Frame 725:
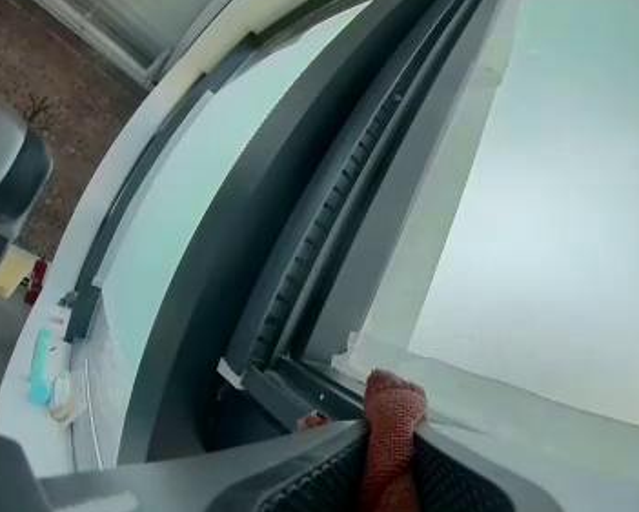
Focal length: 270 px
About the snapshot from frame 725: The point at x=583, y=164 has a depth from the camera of sixteen centimetres.
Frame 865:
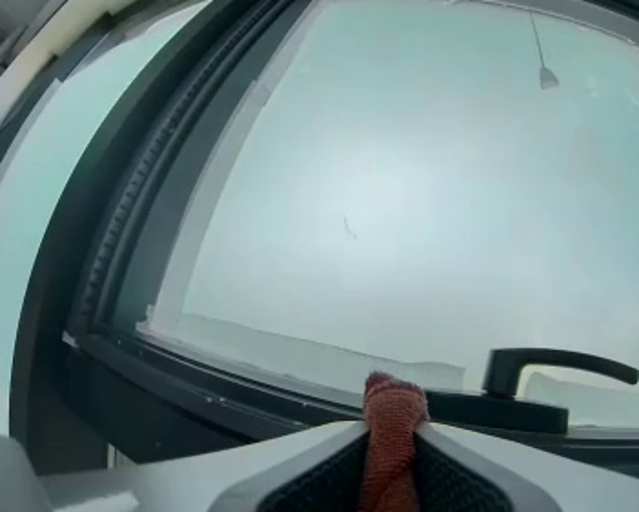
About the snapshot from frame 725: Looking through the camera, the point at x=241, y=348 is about eighteen centimetres away.
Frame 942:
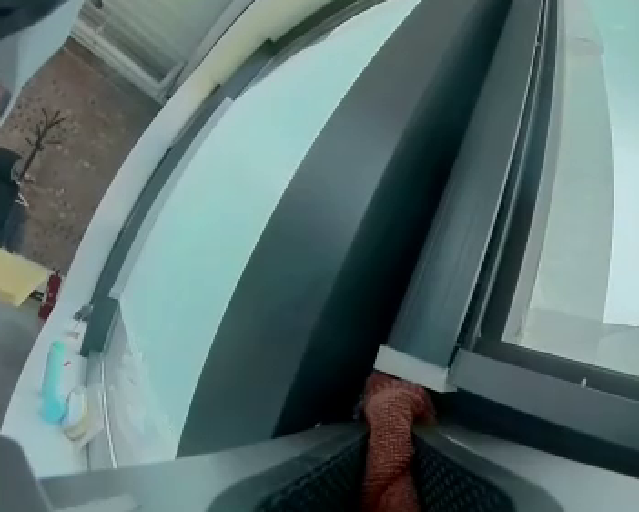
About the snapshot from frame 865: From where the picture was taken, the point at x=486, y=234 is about twenty-four centimetres away.
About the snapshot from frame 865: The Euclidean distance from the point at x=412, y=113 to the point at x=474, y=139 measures nine centimetres.
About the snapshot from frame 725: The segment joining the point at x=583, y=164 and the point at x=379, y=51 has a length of twenty-two centimetres.
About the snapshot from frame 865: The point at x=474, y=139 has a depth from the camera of twenty-eight centimetres.
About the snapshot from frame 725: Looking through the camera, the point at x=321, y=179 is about twenty-one centimetres away.
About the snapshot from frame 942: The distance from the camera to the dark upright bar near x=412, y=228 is twelve centimetres.
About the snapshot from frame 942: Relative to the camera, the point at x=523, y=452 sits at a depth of six centimetres.
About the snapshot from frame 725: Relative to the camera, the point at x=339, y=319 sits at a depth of twenty-one centimetres.
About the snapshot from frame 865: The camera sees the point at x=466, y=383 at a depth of nineteen centimetres.
